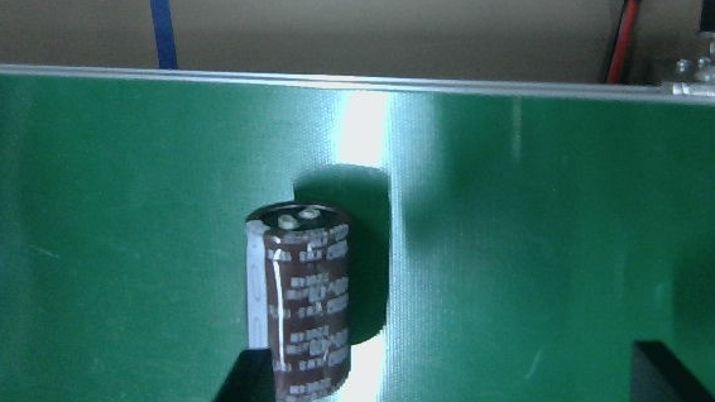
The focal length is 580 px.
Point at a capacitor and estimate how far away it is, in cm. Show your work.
Location: (296, 240)
Opposite edges: (298, 202), (298, 401)
Apparent size = 401 − 202 = 199 px
Physical size ≈ 5.7 cm
Depth = focal length × physical size ÷ apparent size = 580 × 5.7 ÷ 199 = 16.6 cm
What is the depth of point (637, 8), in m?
0.201
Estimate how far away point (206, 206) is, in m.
0.196
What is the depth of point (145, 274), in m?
0.210
